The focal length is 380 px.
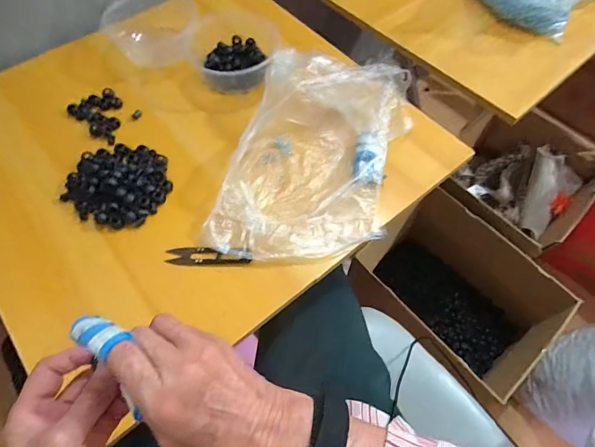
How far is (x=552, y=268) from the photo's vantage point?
3.207 feet

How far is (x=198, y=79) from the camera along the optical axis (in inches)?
24.00

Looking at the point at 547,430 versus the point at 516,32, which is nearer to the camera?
the point at 516,32

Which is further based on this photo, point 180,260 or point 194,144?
point 194,144

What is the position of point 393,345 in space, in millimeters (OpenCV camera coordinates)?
(133, 168, 521)

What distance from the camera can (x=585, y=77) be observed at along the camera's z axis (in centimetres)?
115.8

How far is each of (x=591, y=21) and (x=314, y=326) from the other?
74.5 cm

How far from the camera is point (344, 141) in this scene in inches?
21.42

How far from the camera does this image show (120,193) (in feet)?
1.605

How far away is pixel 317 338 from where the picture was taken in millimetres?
480

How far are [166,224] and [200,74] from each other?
0.265 metres

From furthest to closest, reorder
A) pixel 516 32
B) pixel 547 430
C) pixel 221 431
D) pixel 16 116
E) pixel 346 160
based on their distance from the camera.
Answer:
pixel 547 430 → pixel 516 32 → pixel 16 116 → pixel 346 160 → pixel 221 431

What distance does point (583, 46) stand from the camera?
2.044 ft

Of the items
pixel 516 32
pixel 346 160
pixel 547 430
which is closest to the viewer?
pixel 346 160

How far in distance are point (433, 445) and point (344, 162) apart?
1.162 feet

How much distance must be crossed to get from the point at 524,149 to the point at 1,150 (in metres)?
1.037

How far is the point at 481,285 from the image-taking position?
904 millimetres

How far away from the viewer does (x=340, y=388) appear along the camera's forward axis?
18.06 inches

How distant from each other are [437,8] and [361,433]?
71.9 centimetres

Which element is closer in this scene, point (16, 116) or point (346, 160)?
point (346, 160)

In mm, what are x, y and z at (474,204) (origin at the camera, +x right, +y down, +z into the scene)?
(370, -40, 786)

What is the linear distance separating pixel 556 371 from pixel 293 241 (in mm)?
660

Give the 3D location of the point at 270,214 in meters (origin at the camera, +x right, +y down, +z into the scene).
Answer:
(-0.033, -0.011, 0.481)
